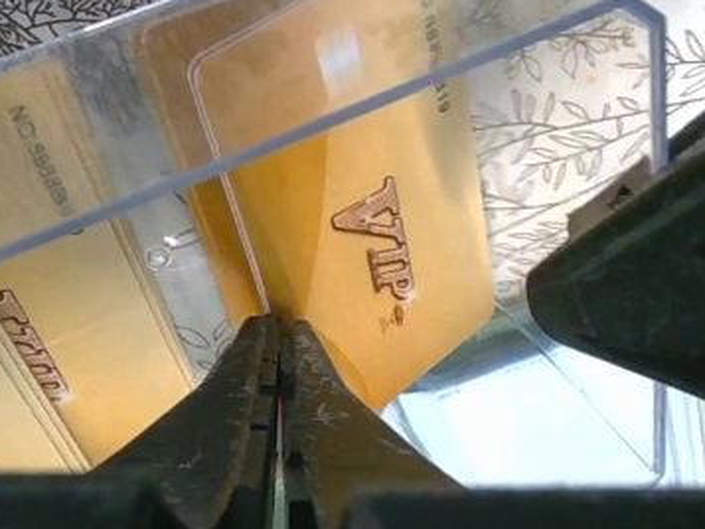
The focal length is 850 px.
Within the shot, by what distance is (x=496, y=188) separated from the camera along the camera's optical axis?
187mm

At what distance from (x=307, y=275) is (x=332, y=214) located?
1.2cm

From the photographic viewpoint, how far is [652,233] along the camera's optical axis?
0.367ft

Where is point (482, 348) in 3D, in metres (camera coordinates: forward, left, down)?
(0.207, -0.031, 0.020)

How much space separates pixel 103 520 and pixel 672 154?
0.366ft

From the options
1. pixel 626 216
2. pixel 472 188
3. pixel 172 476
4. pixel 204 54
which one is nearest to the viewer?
pixel 172 476

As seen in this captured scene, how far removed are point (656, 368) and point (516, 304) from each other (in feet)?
0.257

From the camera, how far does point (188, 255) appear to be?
15.1 centimetres

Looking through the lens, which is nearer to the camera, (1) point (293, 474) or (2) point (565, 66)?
(1) point (293, 474)

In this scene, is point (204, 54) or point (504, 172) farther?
point (504, 172)

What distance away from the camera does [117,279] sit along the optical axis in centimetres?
14.7

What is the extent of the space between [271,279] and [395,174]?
0.092ft

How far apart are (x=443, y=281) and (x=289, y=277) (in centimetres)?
3.6

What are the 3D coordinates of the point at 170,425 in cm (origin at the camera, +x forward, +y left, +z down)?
(9.4, 2.0, 1.8)

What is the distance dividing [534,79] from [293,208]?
64 mm

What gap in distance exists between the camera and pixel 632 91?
180 mm

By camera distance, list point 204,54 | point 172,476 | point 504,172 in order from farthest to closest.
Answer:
point 504,172
point 204,54
point 172,476

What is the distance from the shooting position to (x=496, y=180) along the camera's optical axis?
186 millimetres

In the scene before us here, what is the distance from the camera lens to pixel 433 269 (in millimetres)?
165

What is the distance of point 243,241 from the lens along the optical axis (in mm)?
141

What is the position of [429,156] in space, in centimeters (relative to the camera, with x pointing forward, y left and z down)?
(15.1, -1.3, -1.9)

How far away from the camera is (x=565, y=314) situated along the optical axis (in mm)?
133

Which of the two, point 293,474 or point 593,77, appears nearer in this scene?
point 293,474
